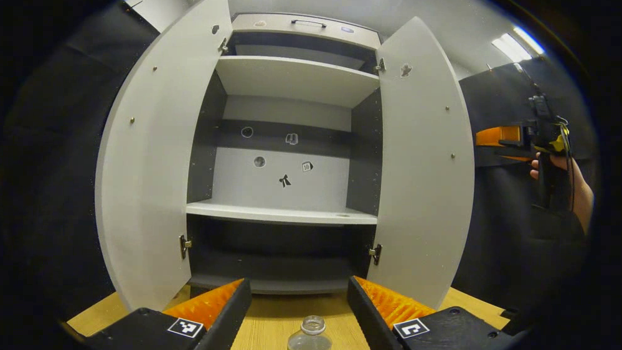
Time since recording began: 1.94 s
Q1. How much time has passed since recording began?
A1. 1.94 s have passed since recording began.

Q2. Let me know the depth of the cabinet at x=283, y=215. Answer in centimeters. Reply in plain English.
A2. The camera is separated from the cabinet at x=283, y=215 by 40.4 cm.

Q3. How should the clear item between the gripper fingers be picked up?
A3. Gently, around its sides, kept upright.

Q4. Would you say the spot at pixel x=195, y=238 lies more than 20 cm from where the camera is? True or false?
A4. True

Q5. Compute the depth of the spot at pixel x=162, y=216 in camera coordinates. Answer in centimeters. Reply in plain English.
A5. The depth of the spot at pixel x=162, y=216 is 25.5 cm.

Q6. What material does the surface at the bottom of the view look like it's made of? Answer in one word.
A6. Wood

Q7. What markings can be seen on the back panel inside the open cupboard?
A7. There are several small sticker-like shapes scattered on the back panel.

